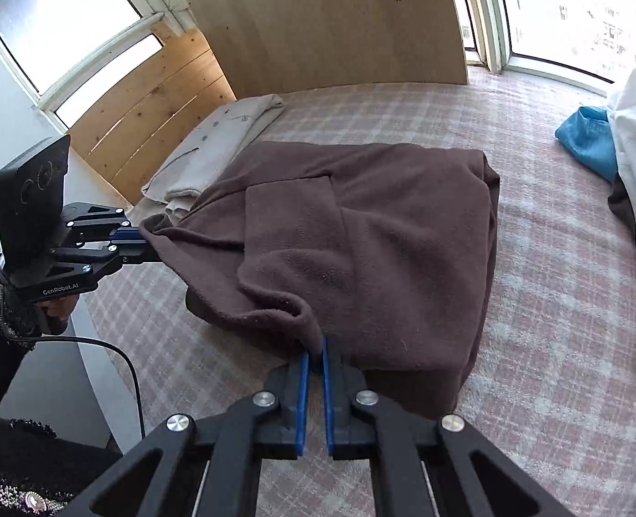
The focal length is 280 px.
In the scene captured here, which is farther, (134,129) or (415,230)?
(134,129)

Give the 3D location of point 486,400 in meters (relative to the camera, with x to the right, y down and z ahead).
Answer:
(0.112, 0.093, 0.143)

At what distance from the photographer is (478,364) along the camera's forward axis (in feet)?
0.519

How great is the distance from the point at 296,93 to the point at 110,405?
2.149ft

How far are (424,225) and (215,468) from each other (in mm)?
144

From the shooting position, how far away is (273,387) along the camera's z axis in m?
0.084

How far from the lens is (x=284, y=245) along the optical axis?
0.162 meters

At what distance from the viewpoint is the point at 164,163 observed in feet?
1.640

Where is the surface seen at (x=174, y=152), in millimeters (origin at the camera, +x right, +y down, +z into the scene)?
(-303, -227, 506)

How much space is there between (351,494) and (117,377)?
0.343 m

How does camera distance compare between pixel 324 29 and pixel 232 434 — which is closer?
pixel 232 434

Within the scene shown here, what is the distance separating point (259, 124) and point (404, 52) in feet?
0.922

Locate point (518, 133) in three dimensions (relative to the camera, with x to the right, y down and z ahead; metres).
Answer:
(0.240, -0.153, 0.246)

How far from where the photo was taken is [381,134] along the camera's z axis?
32.9 centimetres

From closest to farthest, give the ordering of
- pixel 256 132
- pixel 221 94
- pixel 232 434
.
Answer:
pixel 232 434
pixel 256 132
pixel 221 94

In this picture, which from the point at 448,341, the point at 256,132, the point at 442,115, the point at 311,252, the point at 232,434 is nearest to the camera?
the point at 232,434

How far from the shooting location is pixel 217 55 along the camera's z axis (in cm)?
52.0

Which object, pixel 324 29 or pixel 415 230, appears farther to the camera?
pixel 324 29

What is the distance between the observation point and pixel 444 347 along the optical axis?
119 mm

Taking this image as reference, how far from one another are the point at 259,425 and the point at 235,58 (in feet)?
2.307

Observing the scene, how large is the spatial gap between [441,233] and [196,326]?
25.8 cm

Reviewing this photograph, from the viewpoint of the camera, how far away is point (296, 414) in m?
0.071

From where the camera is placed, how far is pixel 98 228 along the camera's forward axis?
0.178 meters
